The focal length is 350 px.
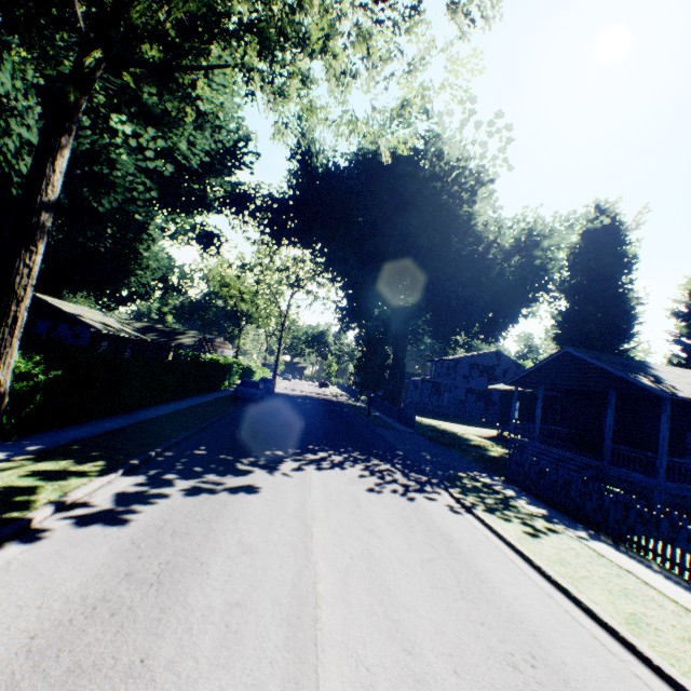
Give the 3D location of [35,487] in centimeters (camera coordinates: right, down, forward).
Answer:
(-571, 261, 635)

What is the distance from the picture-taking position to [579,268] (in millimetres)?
26594

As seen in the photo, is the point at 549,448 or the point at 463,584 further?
the point at 549,448

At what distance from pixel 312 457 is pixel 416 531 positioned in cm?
566

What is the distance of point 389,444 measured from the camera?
17891 mm

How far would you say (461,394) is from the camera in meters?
47.4

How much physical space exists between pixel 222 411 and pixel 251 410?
10.4 ft

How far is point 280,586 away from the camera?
4.84m

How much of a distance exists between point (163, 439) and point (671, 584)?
1307 cm

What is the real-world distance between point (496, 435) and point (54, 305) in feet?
139

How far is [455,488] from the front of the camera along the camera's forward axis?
36.6 feet

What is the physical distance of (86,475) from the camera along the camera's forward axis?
728 cm

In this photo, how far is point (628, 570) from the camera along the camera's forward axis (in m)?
7.12

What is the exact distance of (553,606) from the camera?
18.2 feet

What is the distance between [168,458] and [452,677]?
8.54 m

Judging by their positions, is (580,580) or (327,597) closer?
(327,597)

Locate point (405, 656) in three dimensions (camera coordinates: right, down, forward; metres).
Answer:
(0.69, 3.57, 3.96)

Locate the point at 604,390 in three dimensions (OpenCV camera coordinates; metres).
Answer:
(12.54, 2.17, 16.75)

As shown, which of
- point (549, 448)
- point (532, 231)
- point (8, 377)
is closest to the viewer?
point (8, 377)

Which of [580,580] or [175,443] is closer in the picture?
[580,580]

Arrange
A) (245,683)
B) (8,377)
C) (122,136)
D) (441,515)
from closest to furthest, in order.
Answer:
(245,683) → (8,377) → (441,515) → (122,136)

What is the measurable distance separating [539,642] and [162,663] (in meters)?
4.61

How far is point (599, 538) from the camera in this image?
879 cm
